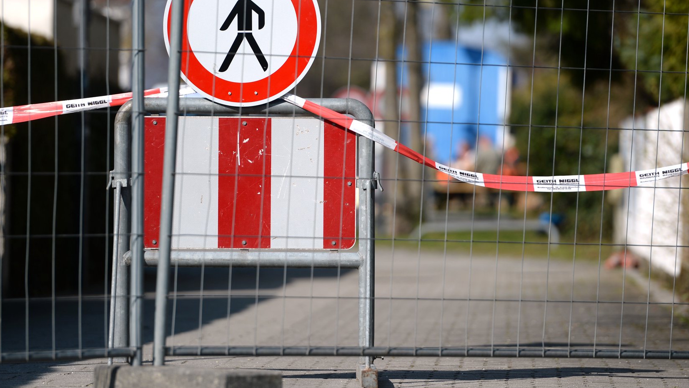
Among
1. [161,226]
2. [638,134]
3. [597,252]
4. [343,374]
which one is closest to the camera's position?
[161,226]

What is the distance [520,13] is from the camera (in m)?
29.2

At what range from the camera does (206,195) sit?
32.5ft

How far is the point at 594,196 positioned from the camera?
1463 inches

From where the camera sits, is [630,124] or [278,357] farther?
[630,124]

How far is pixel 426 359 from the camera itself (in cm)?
1202

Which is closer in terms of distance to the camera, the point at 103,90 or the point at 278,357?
the point at 278,357

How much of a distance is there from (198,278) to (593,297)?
595 centimetres

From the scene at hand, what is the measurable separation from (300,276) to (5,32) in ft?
32.7

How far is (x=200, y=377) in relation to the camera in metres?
8.09

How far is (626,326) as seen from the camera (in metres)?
16.0

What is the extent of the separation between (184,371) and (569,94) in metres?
41.7

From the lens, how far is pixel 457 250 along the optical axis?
113 feet

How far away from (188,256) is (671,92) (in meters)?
17.6

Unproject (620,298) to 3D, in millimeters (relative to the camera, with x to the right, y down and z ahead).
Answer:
(3057, 1163, 19645)

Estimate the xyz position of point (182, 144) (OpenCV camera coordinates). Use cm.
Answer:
(-91, -28, 991)

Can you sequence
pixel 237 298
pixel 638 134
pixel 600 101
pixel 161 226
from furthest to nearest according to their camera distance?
pixel 600 101 → pixel 638 134 → pixel 237 298 → pixel 161 226

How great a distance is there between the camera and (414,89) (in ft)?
152

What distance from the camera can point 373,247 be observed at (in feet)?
32.5

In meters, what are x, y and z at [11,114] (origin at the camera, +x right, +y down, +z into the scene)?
(-1.78, -0.43, 9.46)

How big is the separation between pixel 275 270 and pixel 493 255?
648 cm

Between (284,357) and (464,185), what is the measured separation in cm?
4742

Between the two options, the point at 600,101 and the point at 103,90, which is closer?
the point at 103,90
